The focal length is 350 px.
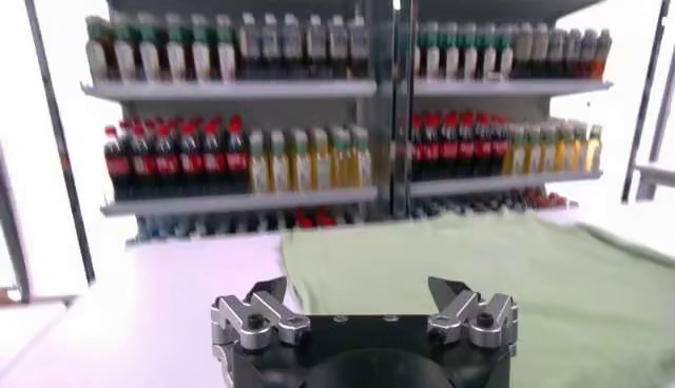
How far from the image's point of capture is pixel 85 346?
0.334 meters

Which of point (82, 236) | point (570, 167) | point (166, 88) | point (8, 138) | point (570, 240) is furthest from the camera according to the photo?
point (8, 138)

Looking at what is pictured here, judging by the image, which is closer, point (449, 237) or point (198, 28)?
point (449, 237)

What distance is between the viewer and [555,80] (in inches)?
44.50

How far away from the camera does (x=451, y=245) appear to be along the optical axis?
0.528 m

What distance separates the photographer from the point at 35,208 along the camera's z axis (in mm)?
1599

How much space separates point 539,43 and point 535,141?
30.8cm

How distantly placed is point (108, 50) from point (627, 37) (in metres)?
2.276

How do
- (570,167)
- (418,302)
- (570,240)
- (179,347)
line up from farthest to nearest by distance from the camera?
(570,167) → (570,240) → (418,302) → (179,347)

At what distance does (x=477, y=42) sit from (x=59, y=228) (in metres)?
1.970

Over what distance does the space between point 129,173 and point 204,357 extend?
0.787 metres

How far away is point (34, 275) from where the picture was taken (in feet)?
5.583

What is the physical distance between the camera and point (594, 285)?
43.0 centimetres

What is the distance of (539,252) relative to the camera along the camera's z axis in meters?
0.507

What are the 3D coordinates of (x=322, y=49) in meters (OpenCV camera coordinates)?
(-0.052, -0.411, 0.962)

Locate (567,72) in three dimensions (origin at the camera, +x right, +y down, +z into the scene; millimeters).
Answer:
(765, -419, 1154)

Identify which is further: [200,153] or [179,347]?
[200,153]

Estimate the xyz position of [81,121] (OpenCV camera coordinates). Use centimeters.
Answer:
(-109.1, -31.6, 144.3)

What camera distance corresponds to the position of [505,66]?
1.081 m

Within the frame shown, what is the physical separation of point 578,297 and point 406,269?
0.202 metres

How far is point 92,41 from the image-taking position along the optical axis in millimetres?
876

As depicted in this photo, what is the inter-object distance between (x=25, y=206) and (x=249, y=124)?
50.59 inches

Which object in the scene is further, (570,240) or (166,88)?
(166,88)
